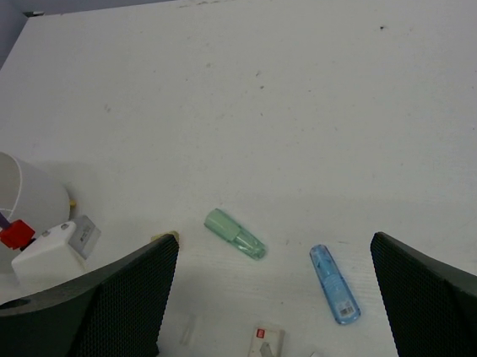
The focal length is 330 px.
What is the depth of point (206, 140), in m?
0.467
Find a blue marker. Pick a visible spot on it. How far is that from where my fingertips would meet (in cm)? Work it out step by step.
Where the fingertips would meet: pixel (273, 235), depth ≈ 14.9 cm
Blue marker: pixel (346, 311), depth ≈ 32.8 cm
Ahead = object depth − fingertip depth = 32.8 − 14.9 = 17.9 cm
Right of the fingertips ≈ 7.0 cm
Down from the fingertips ≈ 9.8 cm
Straight-line distance = √(ahead² + right² + down²) = √(17.9² + 7.0² + 9.8²) = 21.6 cm
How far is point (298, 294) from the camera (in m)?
0.358
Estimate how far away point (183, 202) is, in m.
0.438
